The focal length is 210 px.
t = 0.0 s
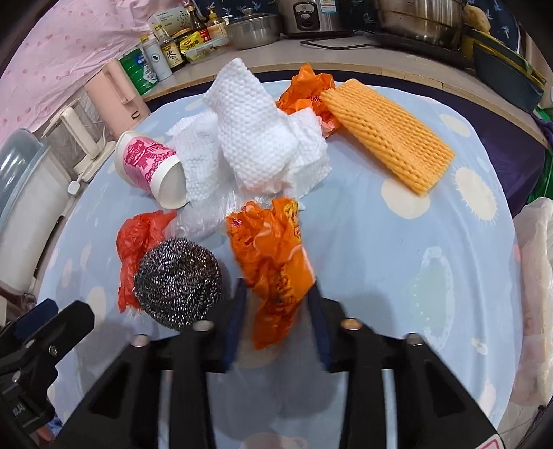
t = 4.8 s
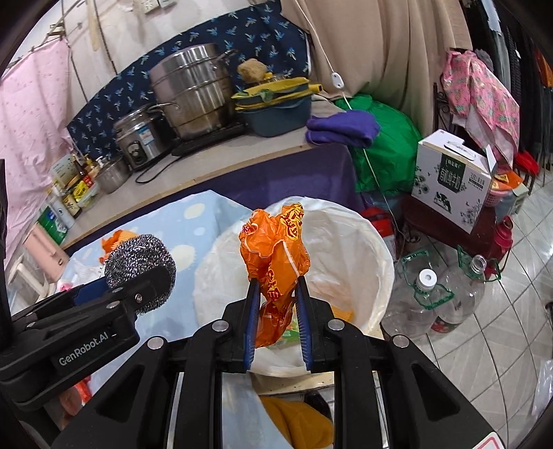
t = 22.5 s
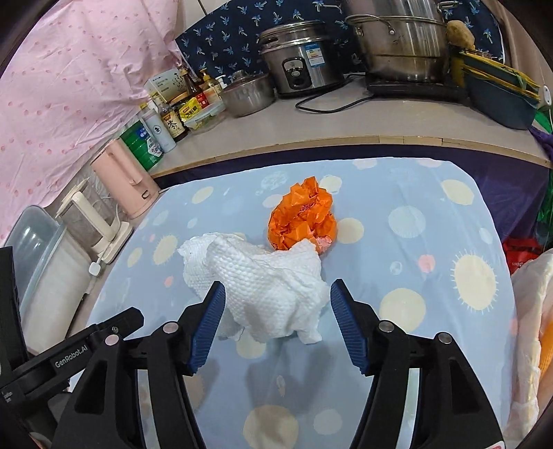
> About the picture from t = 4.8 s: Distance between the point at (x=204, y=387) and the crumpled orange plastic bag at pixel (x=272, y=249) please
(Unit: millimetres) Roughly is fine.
Approx. 79mm.
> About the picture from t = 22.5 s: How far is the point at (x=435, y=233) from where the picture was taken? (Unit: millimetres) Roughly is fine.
Approx. 194mm.
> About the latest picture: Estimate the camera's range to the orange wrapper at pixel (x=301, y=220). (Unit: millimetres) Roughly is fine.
Approx. 219mm.
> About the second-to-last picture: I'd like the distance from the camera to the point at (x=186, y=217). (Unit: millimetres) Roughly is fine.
Approx. 453mm.
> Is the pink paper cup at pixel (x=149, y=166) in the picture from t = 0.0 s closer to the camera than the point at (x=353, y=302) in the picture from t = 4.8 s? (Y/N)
Y.
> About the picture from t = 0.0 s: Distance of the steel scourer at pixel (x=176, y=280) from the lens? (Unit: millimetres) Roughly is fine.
Approx. 108mm.
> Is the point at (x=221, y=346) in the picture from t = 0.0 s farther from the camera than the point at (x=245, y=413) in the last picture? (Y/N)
N.
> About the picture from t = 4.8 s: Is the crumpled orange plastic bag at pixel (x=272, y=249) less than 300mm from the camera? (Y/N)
Y.
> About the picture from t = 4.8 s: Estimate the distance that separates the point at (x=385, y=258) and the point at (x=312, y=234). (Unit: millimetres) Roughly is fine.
Approx. 148mm.
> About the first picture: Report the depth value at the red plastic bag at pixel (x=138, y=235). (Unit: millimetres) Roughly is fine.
Approx. 146mm.
